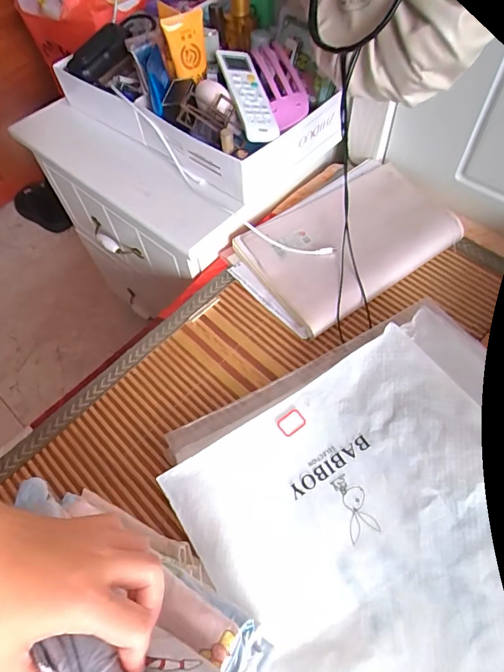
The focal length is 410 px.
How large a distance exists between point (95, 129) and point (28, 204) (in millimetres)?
679

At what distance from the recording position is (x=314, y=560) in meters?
0.377

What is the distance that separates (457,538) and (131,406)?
1.158 ft

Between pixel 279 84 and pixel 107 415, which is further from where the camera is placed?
pixel 279 84

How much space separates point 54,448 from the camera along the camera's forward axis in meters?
0.452

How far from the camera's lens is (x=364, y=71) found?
417mm

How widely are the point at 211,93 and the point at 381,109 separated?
0.717 ft

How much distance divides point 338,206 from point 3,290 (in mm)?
970

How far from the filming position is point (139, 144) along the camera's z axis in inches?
25.09

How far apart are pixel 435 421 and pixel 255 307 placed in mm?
252

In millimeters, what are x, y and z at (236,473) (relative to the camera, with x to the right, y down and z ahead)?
(-15, 134, 401)

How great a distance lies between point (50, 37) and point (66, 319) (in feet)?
1.979

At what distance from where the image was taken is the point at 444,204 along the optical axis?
557 mm

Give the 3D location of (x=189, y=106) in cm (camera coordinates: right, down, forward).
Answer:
(-7.7, -28.3, 50.6)

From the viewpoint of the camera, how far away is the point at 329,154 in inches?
24.68

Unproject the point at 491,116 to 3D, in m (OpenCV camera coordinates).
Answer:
(0.283, -0.258, 0.483)

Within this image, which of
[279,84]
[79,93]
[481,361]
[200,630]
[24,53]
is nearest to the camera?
[200,630]

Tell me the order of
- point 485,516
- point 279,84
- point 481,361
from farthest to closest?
1. point 279,84
2. point 481,361
3. point 485,516

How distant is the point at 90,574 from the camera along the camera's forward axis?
0.219 metres

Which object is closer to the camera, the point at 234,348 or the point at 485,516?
the point at 485,516

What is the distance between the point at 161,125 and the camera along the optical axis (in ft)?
1.819

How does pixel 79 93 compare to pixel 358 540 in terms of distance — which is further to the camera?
pixel 79 93

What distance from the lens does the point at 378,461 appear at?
406 millimetres
